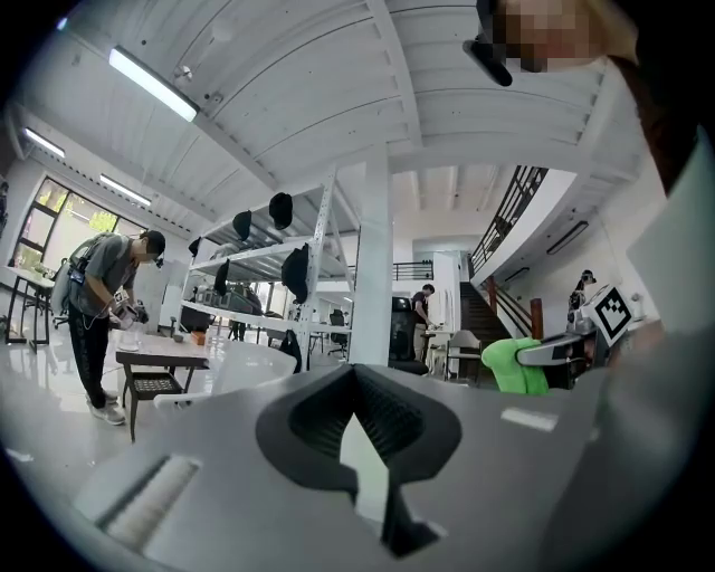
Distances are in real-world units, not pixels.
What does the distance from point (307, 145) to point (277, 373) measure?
2.191 meters

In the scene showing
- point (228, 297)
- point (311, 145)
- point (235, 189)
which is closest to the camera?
point (228, 297)

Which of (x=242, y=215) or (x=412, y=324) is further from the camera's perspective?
(x=412, y=324)

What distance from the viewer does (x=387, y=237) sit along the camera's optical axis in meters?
1.174

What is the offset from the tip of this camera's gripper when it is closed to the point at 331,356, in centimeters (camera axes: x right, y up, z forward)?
(-50.7, -162.7, 351.6)

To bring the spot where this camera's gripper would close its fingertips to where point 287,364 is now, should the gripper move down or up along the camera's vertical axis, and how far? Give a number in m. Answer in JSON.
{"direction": "down", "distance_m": 0.290}

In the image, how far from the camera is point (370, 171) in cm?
142.6

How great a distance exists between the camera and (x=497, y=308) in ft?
12.335

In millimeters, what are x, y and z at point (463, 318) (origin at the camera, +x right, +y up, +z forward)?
(1843, -600, 2497)

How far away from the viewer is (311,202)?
111.5 centimetres

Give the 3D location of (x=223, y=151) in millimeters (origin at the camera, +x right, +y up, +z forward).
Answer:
(-1481, 1518, 1337)

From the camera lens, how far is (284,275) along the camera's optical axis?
0.694 metres

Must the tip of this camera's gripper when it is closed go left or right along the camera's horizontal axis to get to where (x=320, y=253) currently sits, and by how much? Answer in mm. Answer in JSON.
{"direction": "left", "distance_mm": 168}

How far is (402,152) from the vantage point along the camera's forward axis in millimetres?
1389

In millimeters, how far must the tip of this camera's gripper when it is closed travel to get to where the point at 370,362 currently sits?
983

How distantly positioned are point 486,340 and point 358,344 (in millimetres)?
3529

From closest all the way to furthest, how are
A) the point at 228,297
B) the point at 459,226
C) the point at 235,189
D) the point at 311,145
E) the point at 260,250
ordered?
the point at 260,250 → the point at 228,297 → the point at 311,145 → the point at 235,189 → the point at 459,226

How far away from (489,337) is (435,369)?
162.7 cm

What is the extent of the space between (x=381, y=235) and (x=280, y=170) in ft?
5.998

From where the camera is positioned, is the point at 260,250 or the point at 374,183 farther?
the point at 374,183

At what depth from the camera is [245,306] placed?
1.293 meters

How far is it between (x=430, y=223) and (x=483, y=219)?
1.939 metres

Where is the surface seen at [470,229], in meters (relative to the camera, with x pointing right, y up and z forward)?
(4.109, 1.881, 5.026)

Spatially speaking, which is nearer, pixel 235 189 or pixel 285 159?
pixel 285 159

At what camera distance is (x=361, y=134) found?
1423 millimetres

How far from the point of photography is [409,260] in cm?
641.6

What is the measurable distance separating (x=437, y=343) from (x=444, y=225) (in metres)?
4.536
